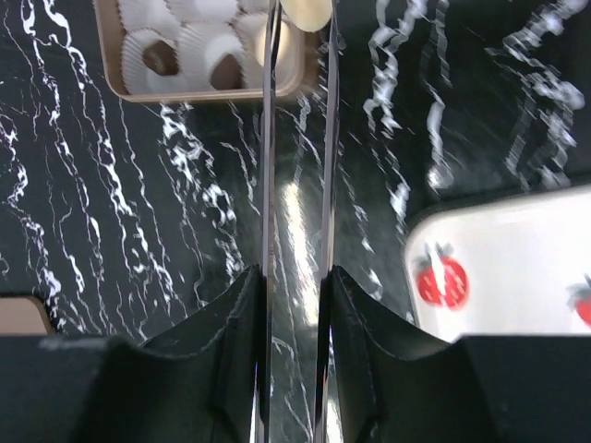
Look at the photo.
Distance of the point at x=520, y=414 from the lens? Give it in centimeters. Approximately 3.0 centimeters.
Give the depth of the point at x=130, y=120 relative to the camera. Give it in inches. Approximately 15.6 inches.
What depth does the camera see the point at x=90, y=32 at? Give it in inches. Approximately 15.1 inches.
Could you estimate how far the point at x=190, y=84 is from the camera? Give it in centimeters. Approximately 33.6 centimeters.
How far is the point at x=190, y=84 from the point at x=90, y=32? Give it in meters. Approximately 0.152 meters.
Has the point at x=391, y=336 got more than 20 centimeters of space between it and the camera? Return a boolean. False
